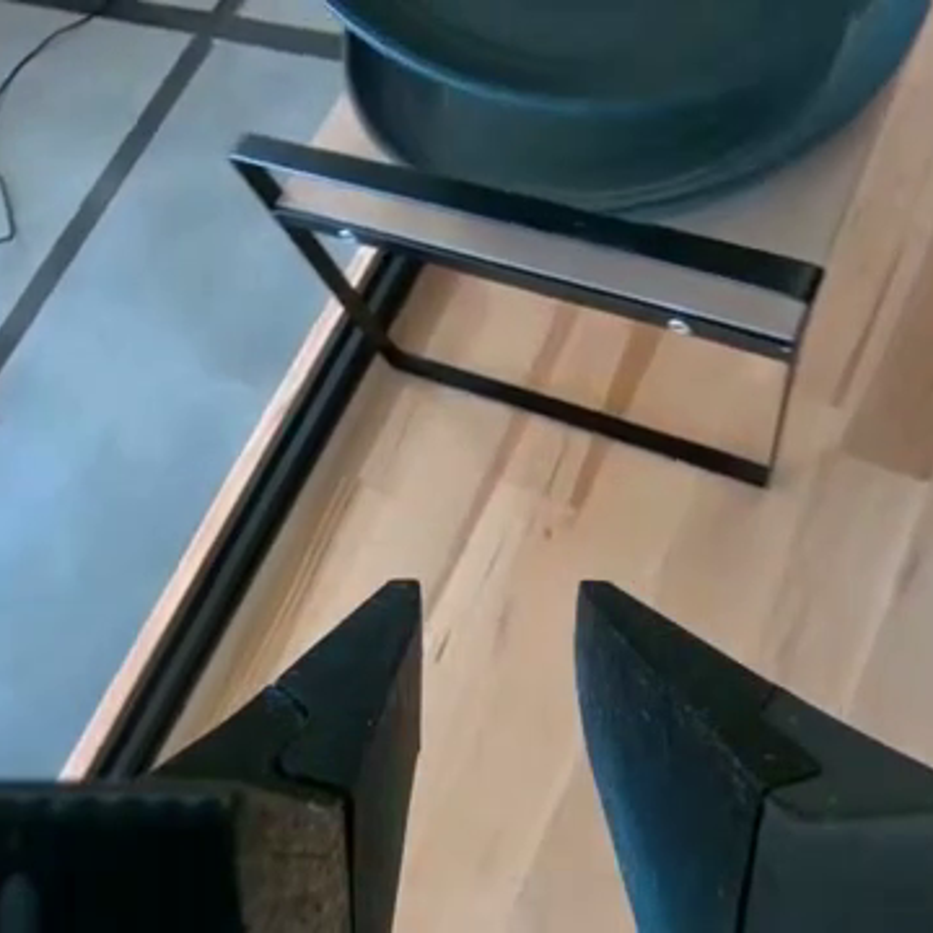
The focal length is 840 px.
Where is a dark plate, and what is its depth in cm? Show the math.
Position in the image: (610, 159)
Edges: (373, 132), (872, 98)
Apparent span = √((872 − 373)² + (132 − 98)²) = 500 px
Physical span ≈ 15.2 cm
Distance from the camera = focal length × physical span / apparent span = 840 × 15.2 / 500 = 25.5 cm
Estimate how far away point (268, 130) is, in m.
1.796
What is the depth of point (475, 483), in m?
0.422
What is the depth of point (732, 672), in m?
0.078
